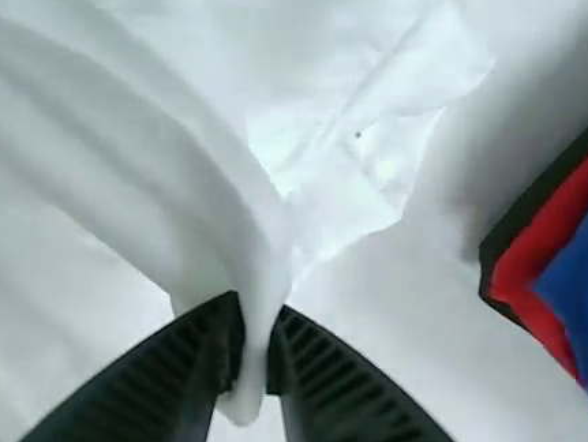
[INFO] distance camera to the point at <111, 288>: 210 millimeters.
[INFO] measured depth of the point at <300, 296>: 214 millimeters.
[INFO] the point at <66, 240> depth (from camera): 204 millimeters.
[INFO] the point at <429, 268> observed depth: 213 millimeters.
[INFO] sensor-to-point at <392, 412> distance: 94 millimeters.
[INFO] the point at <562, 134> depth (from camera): 202 millimeters.
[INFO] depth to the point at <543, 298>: 166 millimeters.
